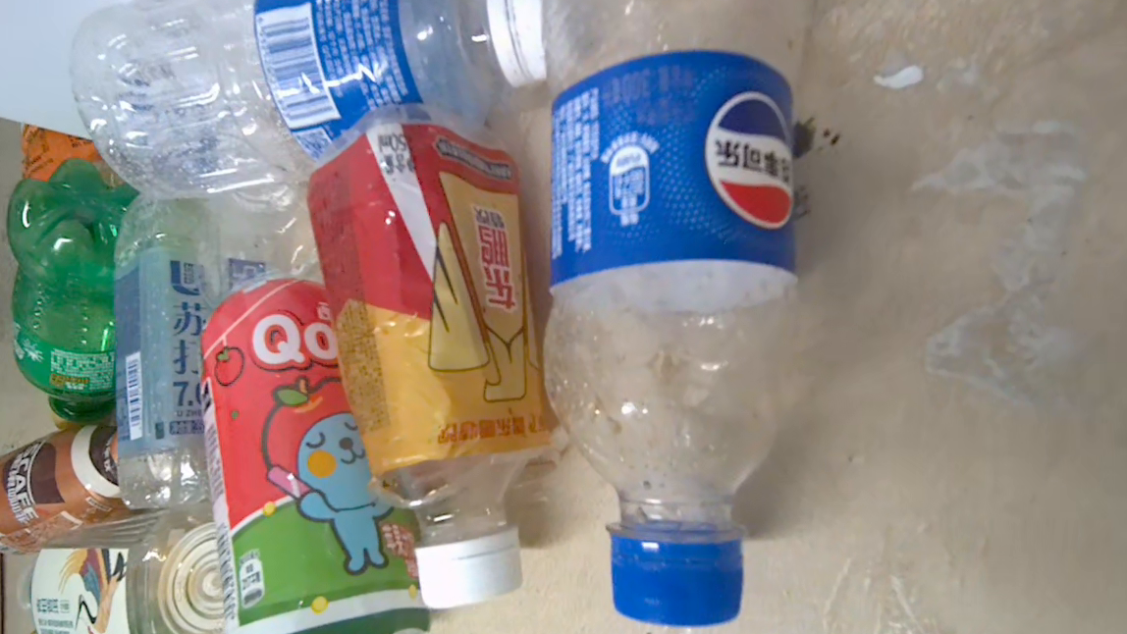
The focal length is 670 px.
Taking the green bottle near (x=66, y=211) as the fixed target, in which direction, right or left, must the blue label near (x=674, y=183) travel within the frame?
Left
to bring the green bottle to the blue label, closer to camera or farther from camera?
Closer
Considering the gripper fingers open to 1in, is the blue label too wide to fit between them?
Yes
